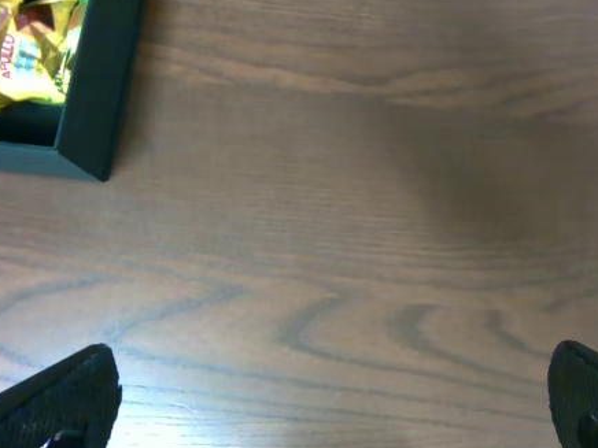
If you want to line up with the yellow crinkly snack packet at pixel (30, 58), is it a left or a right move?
left

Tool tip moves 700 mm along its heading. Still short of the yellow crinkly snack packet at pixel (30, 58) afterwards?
No

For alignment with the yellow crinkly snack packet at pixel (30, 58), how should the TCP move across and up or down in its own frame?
232 mm to the left; 40 mm up

